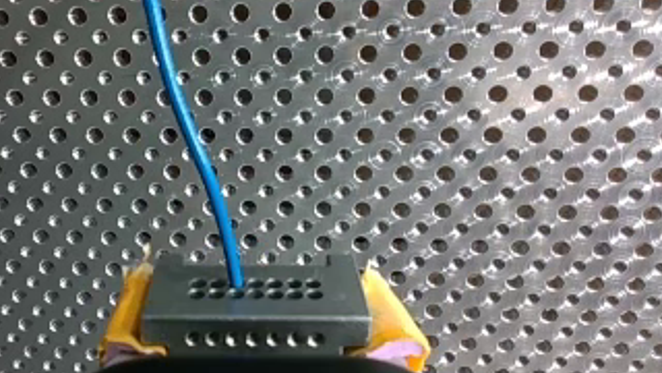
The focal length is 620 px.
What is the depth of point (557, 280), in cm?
33.1
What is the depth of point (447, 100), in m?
0.300
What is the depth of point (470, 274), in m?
0.332
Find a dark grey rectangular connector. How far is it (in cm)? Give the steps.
Position in the image: (296, 313)
Endpoints: (145, 305), (365, 305)
Apparent span = 365 − 145 = 220 px
True span ≈ 3.9 cm
Distance = focal length × true span / apparent span = 620 × 3.9 / 220 = 11.0 cm
